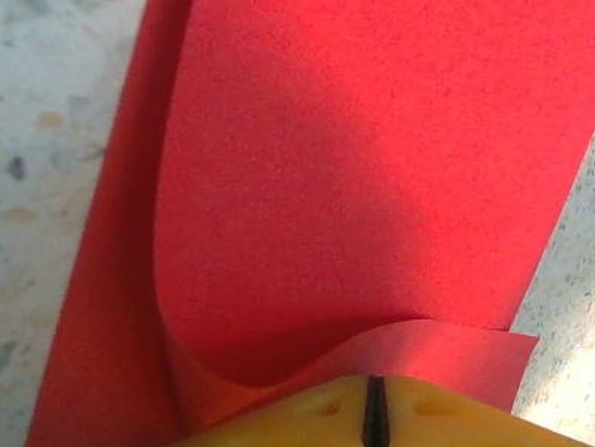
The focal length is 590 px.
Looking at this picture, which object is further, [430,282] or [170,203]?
[430,282]

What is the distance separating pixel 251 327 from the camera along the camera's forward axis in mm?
74

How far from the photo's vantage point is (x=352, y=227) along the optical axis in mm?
80

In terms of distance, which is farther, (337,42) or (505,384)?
(505,384)

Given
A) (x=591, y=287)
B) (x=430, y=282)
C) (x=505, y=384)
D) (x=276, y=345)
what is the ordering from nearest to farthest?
(x=276, y=345), (x=430, y=282), (x=505, y=384), (x=591, y=287)

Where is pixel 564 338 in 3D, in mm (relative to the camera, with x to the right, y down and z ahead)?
(85, 37, 179)

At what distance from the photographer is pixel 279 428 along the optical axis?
2.87 inches

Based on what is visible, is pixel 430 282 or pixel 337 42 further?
pixel 430 282

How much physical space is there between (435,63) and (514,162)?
37 millimetres

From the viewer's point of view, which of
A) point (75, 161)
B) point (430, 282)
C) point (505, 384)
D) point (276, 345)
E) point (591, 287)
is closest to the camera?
point (75, 161)

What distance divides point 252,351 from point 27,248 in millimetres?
33

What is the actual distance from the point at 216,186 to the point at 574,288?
141 millimetres

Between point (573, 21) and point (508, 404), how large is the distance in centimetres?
9.7

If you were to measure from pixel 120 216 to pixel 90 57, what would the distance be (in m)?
0.015

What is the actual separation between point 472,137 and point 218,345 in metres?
0.052

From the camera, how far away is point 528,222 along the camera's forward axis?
12.2cm

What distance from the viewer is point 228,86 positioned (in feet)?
0.193

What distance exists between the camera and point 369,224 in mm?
83

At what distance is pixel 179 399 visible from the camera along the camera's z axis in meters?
0.070

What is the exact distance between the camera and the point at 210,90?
0.058 m

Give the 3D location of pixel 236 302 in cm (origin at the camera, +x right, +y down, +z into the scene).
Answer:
(-0.7, 0.9, 7.1)

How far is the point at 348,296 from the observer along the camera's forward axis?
0.085 meters

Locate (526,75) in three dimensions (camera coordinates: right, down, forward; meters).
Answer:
(0.040, -0.026, 0.097)
